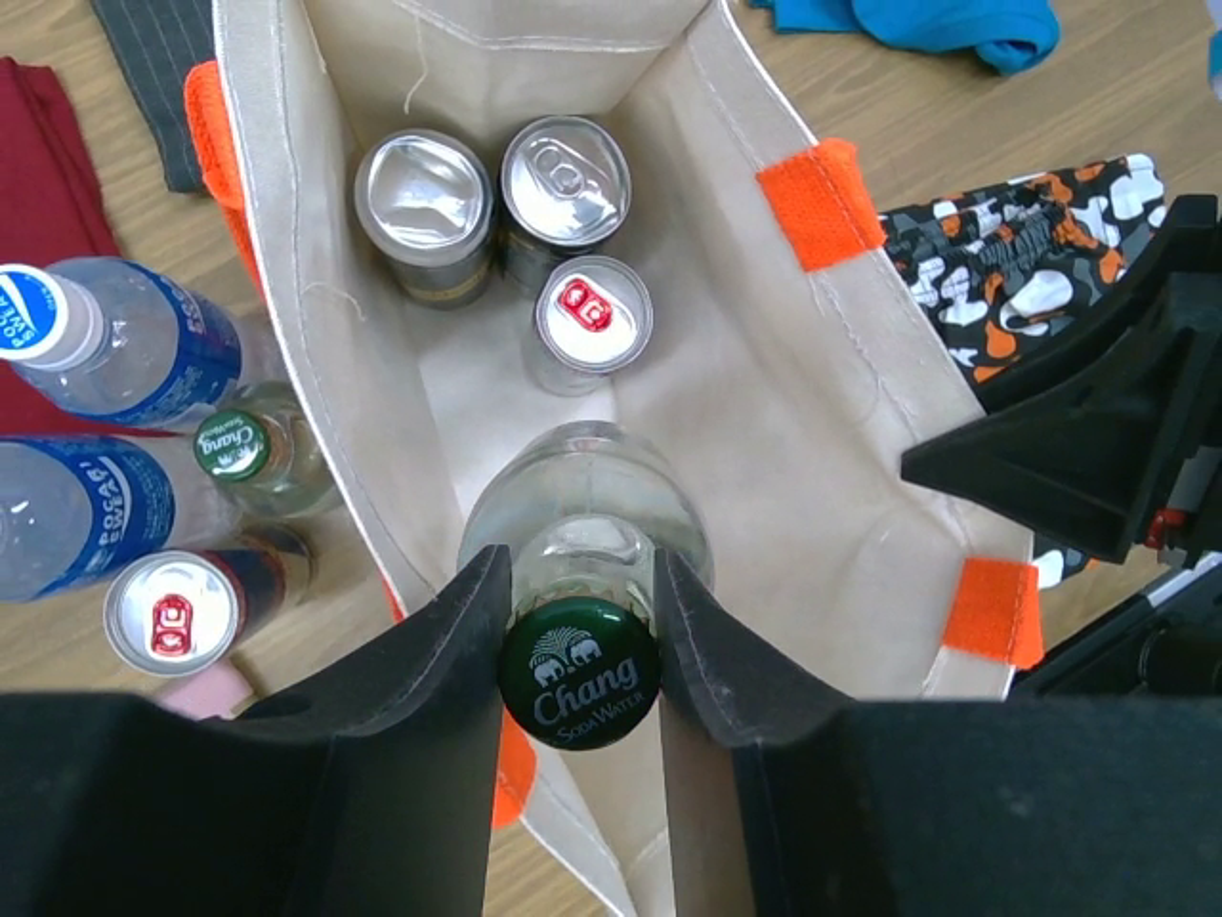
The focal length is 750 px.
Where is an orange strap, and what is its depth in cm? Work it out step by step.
Pixel: (816, 191)
Edges: (801, 153), (848, 259)
Size in pixels = sqrt((848 - 801)^2 + (259 - 153)^2) = 116 px
Physical size ≈ 3.8 cm
Depth = focal length * physical size / size in pixels = 750 * 3.8 / 116 = 24.6 cm
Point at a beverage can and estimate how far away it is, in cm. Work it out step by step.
Pixel: (180, 610)
Edges: (198, 552), (224, 654)
Size in pixels = sqrt((224 - 198)^2 + (654 - 552)^2) = 105 px
Physical size ≈ 4.4 cm
Depth = focal length * physical size / size in pixels = 750 * 4.4 / 105 = 31.4 cm
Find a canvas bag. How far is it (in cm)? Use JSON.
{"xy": [791, 371], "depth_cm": 32.8}
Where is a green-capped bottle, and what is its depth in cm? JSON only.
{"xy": [256, 447], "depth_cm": 27.5}
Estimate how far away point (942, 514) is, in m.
0.308
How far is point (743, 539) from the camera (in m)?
0.405
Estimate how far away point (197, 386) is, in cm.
30.1
